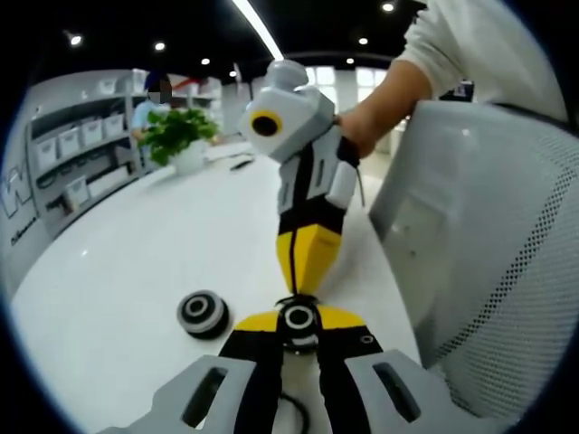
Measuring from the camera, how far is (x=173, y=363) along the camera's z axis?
9.6 cm

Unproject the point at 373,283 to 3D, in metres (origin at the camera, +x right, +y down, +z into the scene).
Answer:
(0.073, 0.057, 0.162)

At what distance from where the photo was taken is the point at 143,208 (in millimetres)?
413

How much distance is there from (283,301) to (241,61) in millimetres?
5704

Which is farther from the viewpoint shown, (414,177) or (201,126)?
(201,126)

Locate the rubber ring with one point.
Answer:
[291,298]

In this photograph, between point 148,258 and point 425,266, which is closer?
point 425,266

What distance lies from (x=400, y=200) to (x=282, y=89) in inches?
8.01

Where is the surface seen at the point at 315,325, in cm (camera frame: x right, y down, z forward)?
(1.3, 6.7, 11.2)

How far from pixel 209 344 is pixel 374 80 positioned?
5.999 meters

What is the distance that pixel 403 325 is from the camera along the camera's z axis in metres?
0.117

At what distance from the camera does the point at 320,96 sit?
0.141 metres

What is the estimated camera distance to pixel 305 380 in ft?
0.306

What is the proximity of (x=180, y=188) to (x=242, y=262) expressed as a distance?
45.6 centimetres

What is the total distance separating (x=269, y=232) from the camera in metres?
0.254

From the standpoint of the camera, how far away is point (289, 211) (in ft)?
0.530

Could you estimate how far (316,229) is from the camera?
12.4cm

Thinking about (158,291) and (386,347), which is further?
(158,291)
